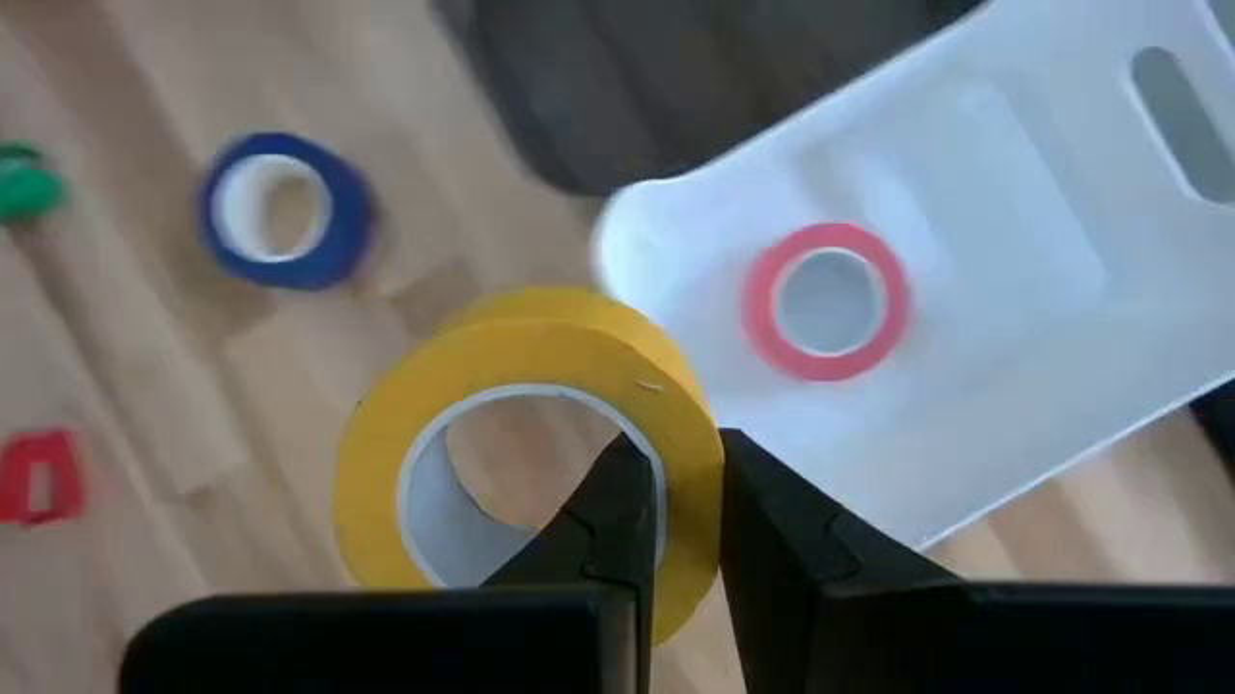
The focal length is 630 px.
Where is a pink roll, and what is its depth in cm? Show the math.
Pixel: (824, 299)
Endpoints: (743, 302), (909, 302)
Size in pixels = 909 - 743 = 166 px
True size ≈ 6.0 cm
Depth = focal length * true size / size in pixels = 630 * 6.0 / 166 = 22.8 cm
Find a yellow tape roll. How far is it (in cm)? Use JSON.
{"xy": [543, 340], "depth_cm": 8.9}
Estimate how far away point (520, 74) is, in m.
0.266
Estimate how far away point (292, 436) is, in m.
0.273
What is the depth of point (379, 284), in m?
0.270
